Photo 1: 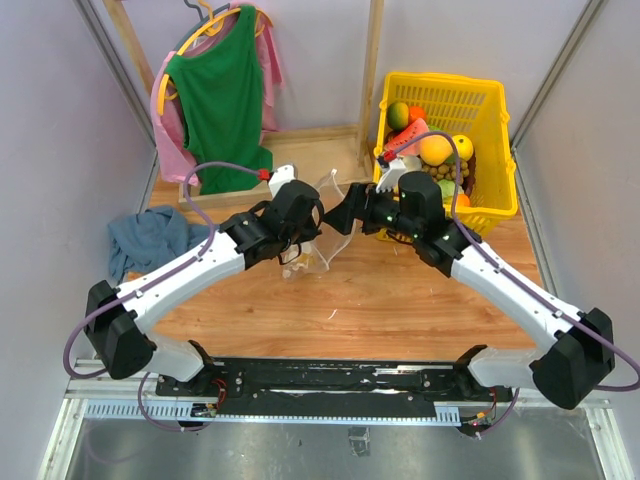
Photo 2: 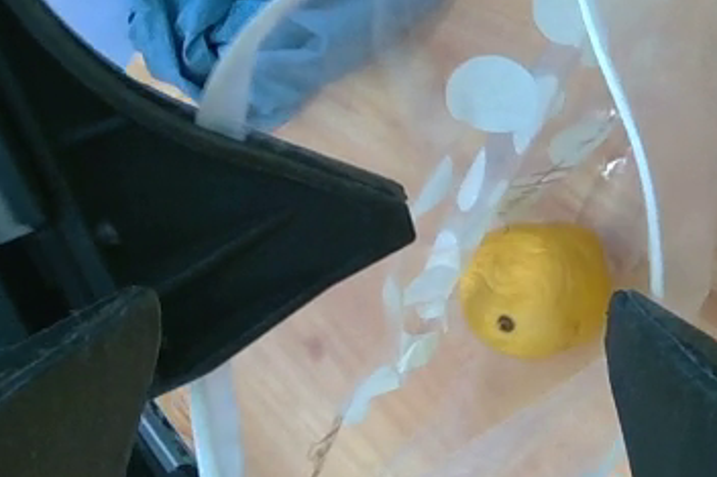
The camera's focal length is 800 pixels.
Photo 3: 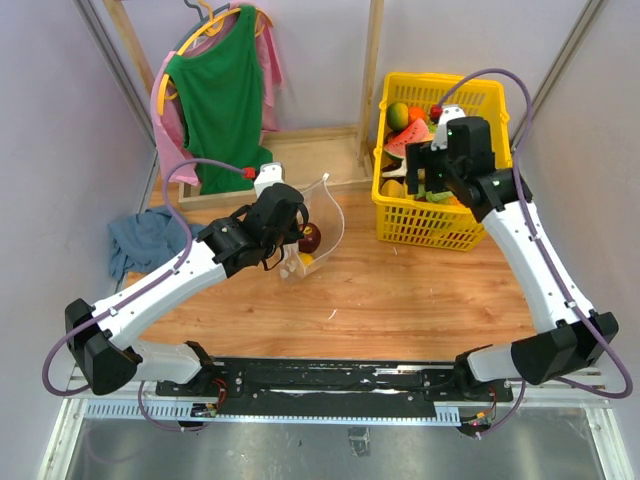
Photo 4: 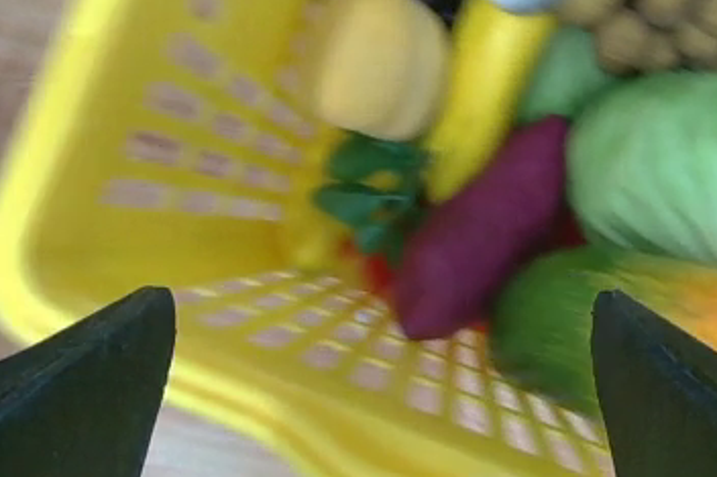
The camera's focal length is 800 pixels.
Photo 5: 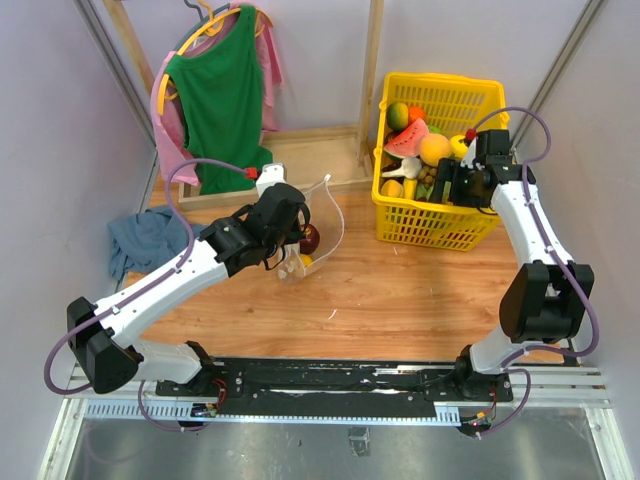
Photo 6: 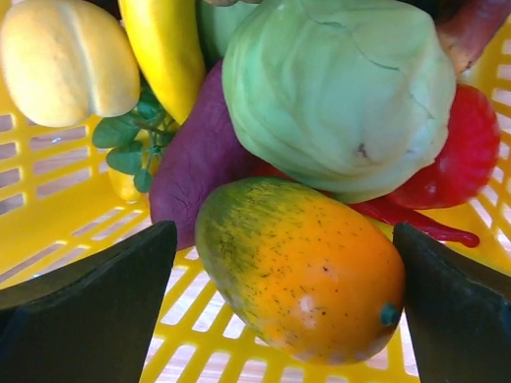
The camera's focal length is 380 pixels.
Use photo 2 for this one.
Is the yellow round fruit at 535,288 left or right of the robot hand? right
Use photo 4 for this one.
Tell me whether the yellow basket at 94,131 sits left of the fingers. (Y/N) Y.
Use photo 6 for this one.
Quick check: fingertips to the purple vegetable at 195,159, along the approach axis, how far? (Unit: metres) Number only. 0.054
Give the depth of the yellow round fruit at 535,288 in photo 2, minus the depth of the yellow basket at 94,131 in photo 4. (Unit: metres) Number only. 0.151
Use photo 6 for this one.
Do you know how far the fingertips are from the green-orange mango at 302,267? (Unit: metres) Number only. 0.038
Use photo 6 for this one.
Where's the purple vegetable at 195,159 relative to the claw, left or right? left
